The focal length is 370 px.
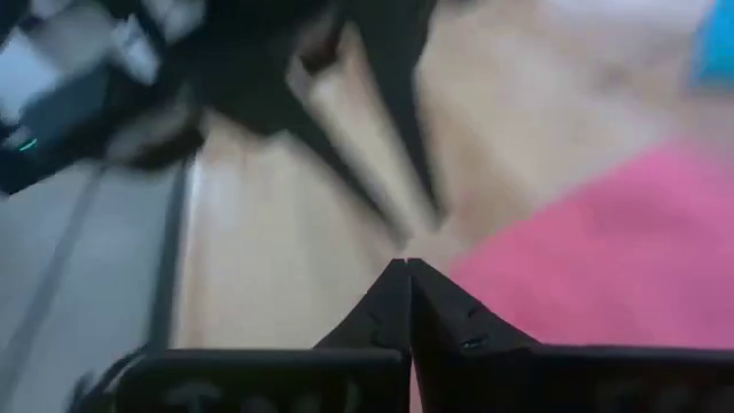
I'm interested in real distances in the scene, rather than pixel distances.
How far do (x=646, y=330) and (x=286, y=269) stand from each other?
0.19 metres

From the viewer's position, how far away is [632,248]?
0.568 feet

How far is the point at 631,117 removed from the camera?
0.22 meters

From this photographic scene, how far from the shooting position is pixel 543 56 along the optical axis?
289 mm

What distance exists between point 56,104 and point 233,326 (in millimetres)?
149

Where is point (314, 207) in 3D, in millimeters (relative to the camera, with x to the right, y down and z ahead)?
(-37, -1, 263)

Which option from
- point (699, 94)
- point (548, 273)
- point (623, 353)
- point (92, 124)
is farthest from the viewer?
point (699, 94)

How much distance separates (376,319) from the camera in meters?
0.07

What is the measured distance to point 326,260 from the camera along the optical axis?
22.8 centimetres

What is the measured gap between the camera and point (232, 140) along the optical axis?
0.36 meters

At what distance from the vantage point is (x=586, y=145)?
22.0 cm

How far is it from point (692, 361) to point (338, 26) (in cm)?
13.3

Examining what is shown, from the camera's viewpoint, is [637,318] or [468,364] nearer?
[468,364]

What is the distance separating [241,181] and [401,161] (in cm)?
14.0

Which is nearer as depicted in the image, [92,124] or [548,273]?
[92,124]

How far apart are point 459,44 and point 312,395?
0.36 meters

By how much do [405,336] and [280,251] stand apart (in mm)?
193

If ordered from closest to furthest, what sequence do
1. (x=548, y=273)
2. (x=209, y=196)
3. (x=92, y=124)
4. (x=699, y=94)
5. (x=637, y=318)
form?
(x=92, y=124), (x=637, y=318), (x=548, y=273), (x=699, y=94), (x=209, y=196)

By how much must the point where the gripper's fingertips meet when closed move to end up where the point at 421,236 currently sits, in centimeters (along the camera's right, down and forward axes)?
(2.1, -0.2, 10.7)

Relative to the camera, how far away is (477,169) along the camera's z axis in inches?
9.28

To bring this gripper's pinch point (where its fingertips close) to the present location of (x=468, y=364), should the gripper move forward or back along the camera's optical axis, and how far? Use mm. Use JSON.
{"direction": "back", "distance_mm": 53}

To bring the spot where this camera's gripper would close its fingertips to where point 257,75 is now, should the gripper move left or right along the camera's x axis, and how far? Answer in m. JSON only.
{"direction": "left", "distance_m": 0.046}

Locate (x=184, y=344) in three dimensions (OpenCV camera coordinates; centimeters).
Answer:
(-11.0, 8.2, 22.2)

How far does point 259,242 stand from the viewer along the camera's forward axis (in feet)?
0.84

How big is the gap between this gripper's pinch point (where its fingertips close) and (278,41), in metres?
0.08

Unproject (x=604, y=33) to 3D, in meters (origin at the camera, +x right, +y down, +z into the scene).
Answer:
(0.182, -0.134, 0.283)

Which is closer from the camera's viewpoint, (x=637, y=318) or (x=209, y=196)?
(x=637, y=318)
